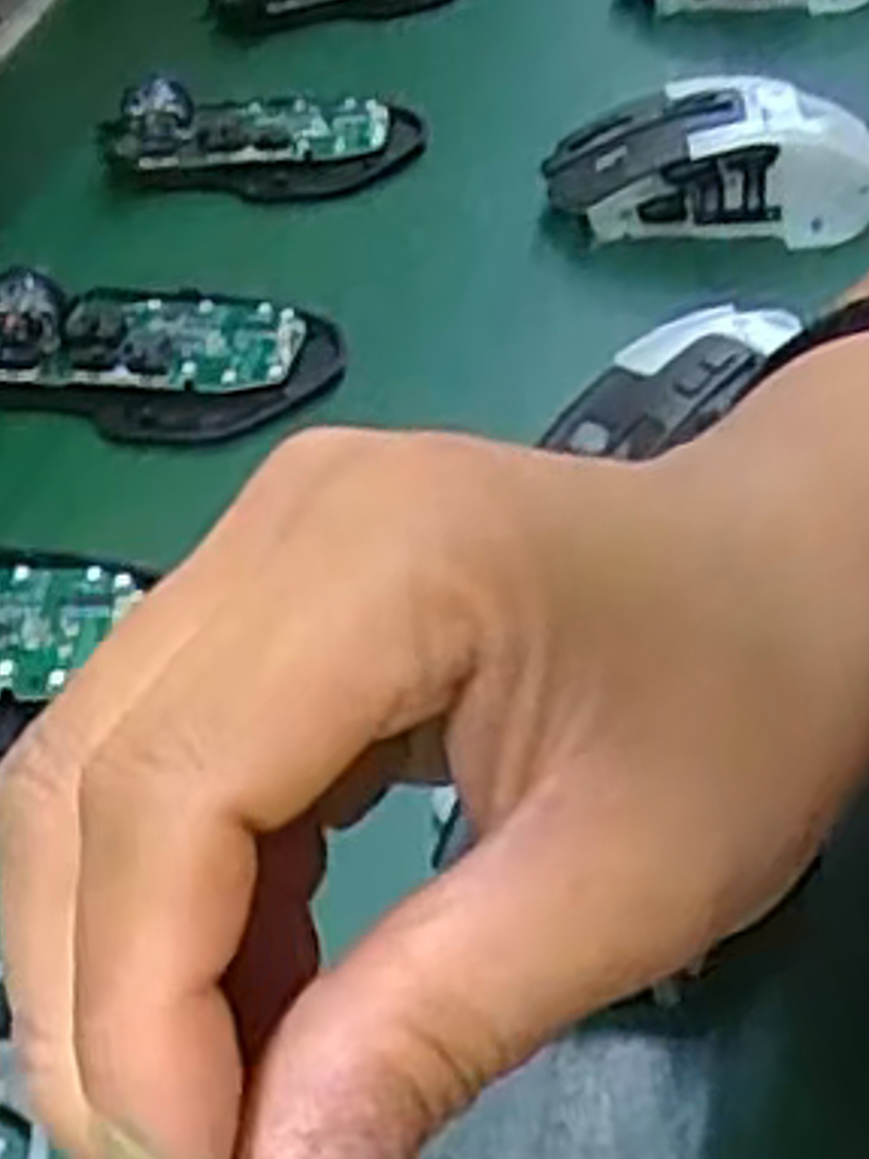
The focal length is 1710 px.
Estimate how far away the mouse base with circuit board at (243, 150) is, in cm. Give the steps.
Edge pixels: (99, 131), (420, 156)
Actual size ~ 11.8 cm
Size in pixels = sqrt((420 - 99)**2 + (156 - 131)**2) = 322 px
Distance from the camera = focal length * actual size / size in pixels = 1710 * 11.8 / 322 = 62.7 cm
